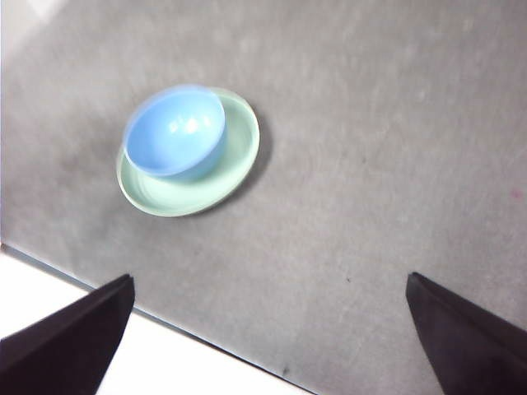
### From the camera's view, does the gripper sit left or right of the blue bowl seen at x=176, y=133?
right

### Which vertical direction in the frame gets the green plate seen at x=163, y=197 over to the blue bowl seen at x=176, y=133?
up

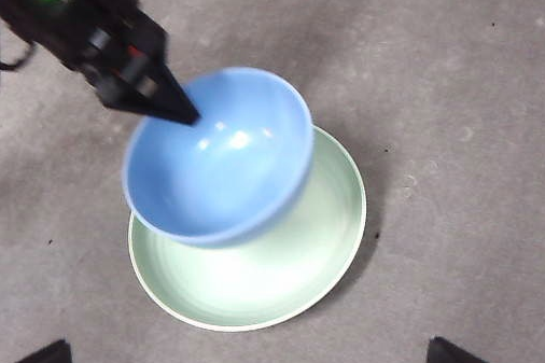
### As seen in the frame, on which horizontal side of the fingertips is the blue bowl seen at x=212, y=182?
left

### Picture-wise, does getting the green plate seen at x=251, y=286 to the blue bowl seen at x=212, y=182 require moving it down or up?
up

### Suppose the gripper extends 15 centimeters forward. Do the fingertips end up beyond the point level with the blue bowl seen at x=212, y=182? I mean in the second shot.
nope

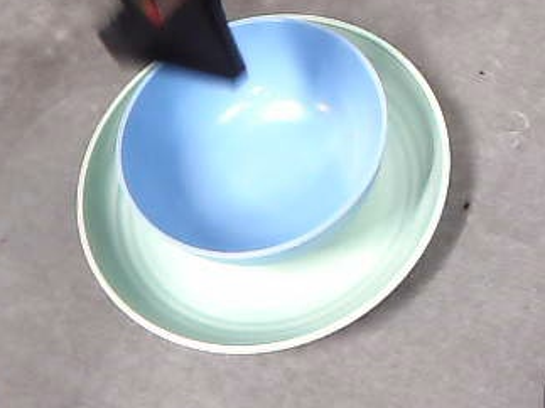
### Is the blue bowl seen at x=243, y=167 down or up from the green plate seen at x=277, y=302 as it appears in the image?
up

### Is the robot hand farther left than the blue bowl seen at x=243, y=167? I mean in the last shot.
nope

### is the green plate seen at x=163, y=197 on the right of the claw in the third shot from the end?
nope

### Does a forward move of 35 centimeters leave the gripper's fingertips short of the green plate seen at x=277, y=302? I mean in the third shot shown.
nope

